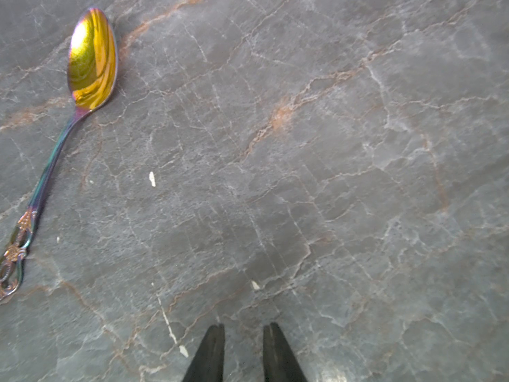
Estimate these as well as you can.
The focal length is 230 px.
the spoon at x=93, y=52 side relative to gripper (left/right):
left
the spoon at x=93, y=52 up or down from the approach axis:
up
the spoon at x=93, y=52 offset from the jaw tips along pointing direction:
95 mm
